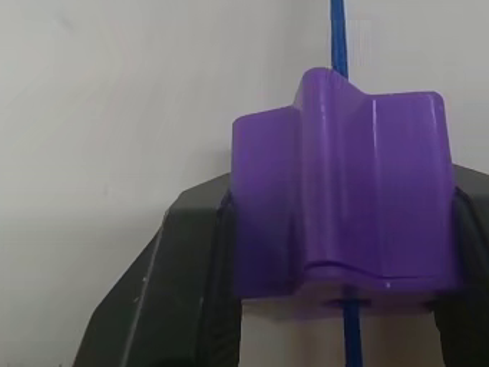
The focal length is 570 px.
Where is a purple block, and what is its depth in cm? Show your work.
Location: (342, 174)
Edge pixels: (231, 187), (453, 187)
Size in the image = 453 - 231 = 222 px
Real size ~ 3.2 cm
Distance from the camera = focal length * real size / size in the image = 570 * 3.2 / 222 = 8.2 cm
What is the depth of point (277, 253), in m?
0.078
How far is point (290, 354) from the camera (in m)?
0.093
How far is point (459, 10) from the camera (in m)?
0.116
